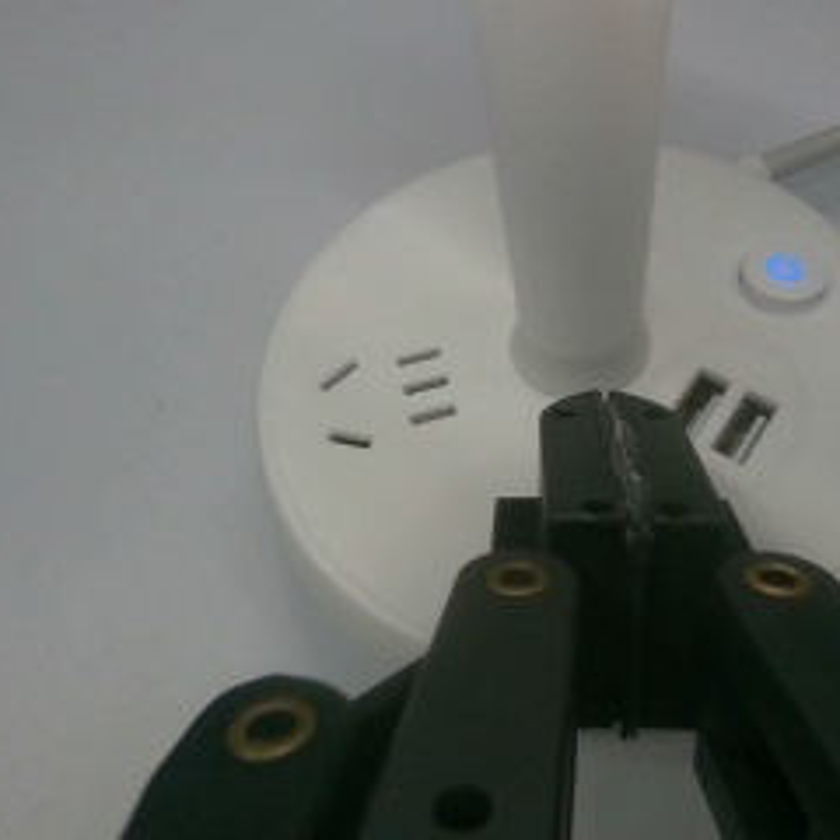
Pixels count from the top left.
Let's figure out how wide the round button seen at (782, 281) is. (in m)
0.014
